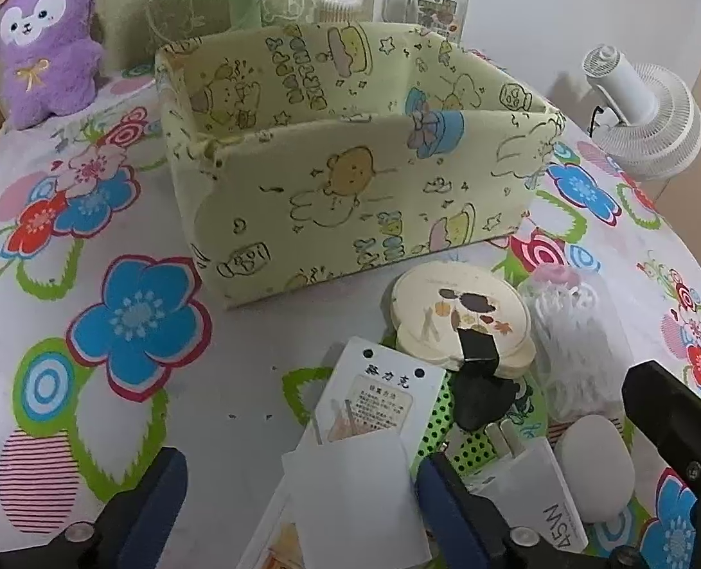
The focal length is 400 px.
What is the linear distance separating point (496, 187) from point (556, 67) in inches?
29.42

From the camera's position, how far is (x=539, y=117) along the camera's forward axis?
17.3 centimetres

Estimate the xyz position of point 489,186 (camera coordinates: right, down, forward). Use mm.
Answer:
(74, -54, 198)

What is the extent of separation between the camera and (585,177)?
333 mm

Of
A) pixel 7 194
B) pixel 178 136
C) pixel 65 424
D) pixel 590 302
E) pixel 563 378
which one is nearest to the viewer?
pixel 178 136

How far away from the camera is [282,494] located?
12.8 cm

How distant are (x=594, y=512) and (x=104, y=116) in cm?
51.0

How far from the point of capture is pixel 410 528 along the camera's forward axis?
101 mm

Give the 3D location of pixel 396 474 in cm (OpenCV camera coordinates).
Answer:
(1.5, 5.7, 11.0)

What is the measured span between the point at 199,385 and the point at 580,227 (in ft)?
0.97

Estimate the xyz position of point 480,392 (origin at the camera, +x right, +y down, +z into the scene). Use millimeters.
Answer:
(61, 48, 170)

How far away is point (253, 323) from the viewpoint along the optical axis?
0.20 metres

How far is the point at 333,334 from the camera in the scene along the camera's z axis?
196 millimetres

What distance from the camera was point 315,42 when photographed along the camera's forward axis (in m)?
0.24

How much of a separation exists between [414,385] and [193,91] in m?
0.23

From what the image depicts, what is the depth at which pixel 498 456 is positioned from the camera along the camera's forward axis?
0.16 m

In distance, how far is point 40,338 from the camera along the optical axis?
0.18 meters

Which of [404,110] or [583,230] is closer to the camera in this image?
[583,230]

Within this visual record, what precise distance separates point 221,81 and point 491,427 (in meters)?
0.26

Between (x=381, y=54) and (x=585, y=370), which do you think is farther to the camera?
(x=381, y=54)

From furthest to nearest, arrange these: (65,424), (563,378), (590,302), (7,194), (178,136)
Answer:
(7,194) → (590,302) → (563,378) → (65,424) → (178,136)

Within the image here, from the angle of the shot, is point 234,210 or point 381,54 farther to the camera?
point 381,54

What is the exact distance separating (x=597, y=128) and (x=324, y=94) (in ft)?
2.13
